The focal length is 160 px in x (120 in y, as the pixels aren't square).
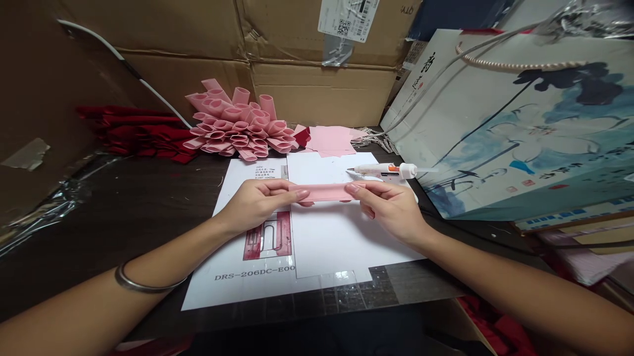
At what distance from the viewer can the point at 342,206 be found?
27.1cm

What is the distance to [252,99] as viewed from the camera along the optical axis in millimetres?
334

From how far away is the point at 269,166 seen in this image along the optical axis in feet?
1.09

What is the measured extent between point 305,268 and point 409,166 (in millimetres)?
231

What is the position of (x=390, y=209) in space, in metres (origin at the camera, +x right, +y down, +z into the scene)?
(0.085, 0.047, 0.181)

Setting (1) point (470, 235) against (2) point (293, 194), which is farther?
(1) point (470, 235)

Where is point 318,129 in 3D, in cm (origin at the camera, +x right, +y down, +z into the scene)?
(0.4, -17.2, 41.2)

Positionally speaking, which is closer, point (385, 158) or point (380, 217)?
point (380, 217)

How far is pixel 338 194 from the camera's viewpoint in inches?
8.41

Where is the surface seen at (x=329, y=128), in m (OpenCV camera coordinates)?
(0.035, -0.176, 0.415)

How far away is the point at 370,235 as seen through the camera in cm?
23.8

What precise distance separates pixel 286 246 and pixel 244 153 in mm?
232

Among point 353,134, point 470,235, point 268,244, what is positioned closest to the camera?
point 268,244

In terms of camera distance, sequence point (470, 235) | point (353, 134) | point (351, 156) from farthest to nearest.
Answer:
1. point (353, 134)
2. point (351, 156)
3. point (470, 235)

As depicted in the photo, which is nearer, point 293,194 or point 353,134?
point 293,194

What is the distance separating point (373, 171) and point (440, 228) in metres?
0.16

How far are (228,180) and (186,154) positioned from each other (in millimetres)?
117

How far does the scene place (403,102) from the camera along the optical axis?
1.317ft

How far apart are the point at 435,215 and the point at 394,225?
150mm

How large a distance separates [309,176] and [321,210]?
0.09 meters

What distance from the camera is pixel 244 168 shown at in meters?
0.32

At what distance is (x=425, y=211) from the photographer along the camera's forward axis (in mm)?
267

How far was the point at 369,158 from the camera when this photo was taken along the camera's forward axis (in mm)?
380
